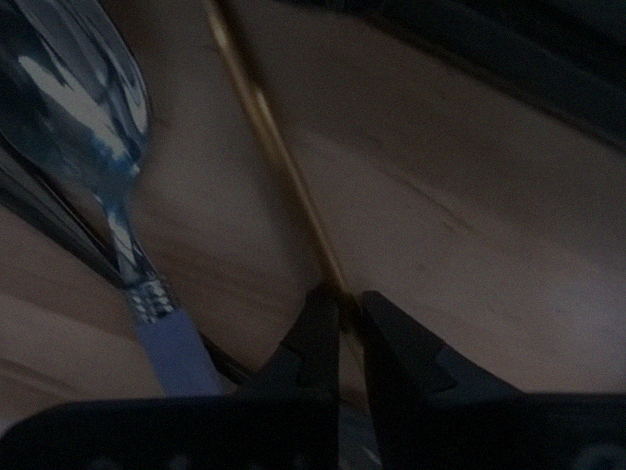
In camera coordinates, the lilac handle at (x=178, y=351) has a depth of 4.1 in.
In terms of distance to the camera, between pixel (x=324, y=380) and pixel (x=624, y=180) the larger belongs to pixel (x=624, y=180).
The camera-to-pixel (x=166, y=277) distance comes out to 4.1 in.
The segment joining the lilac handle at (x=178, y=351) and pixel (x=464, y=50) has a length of 3.8 in.
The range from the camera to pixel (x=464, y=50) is 3.5 in.
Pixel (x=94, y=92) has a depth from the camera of 3.5 in.
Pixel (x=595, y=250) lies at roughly 4.1 in from the camera.
